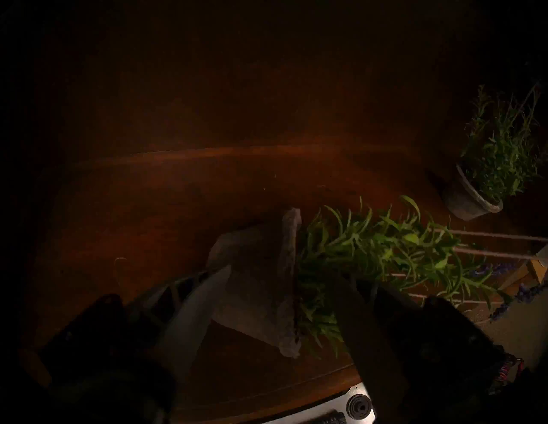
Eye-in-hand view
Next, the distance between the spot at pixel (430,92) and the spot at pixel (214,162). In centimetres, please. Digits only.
35
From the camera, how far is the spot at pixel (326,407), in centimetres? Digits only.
62
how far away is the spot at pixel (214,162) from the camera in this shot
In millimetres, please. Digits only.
272
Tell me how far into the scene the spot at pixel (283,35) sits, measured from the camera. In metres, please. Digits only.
0.19
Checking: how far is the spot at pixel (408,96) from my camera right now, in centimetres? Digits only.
29
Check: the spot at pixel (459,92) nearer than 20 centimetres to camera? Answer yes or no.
No
